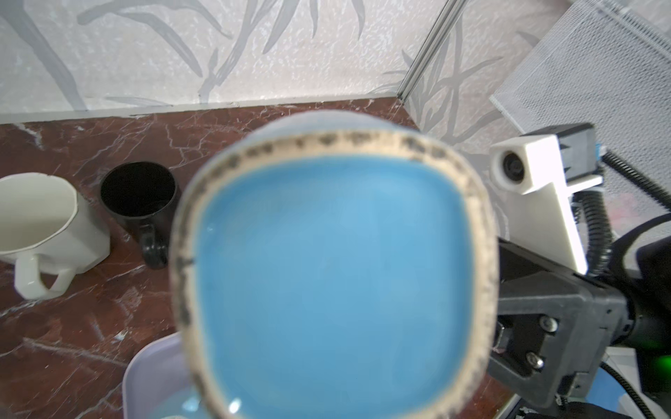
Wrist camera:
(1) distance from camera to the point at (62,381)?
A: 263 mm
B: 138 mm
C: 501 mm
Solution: A
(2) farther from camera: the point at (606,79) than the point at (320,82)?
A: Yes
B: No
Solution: B
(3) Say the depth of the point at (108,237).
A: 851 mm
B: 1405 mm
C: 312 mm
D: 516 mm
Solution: C
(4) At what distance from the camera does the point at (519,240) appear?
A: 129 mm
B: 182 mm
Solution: B
